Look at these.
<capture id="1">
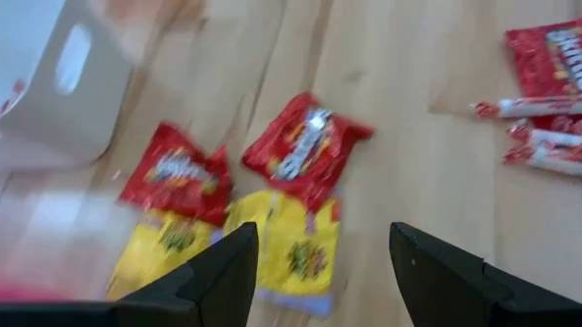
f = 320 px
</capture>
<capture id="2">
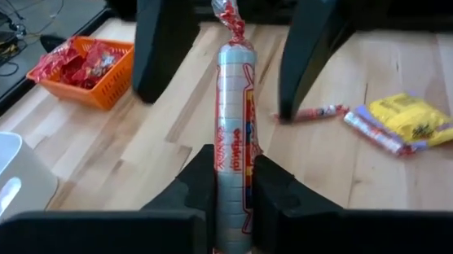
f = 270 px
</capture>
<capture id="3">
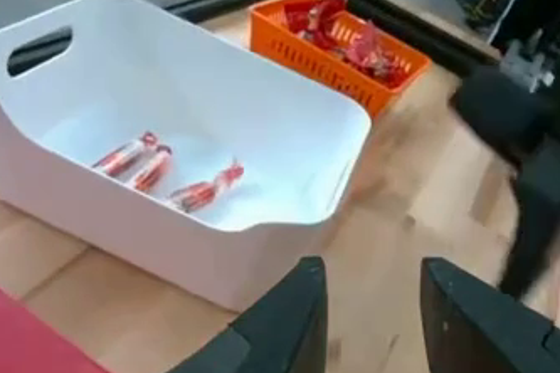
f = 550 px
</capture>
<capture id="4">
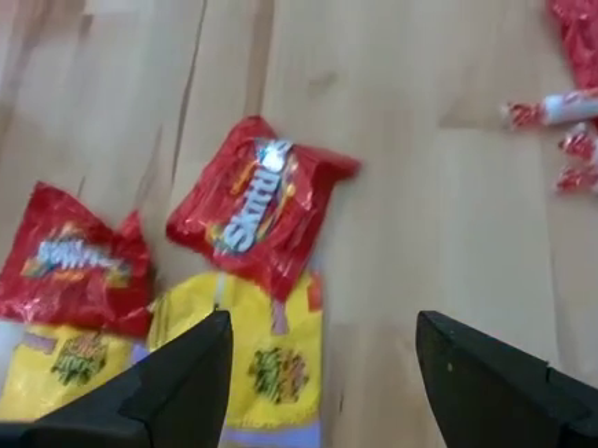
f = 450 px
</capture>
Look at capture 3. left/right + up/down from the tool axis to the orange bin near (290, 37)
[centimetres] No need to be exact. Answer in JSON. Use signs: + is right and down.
{"right_cm": -4, "down_cm": -1}
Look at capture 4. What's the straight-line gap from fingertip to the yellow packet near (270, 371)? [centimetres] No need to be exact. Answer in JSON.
{"answer_cm": 8}
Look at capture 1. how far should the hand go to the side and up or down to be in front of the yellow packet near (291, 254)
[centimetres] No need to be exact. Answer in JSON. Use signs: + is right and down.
{"right_cm": -1, "down_cm": 6}
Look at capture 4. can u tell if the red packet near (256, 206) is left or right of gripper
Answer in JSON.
{"answer": "left"}
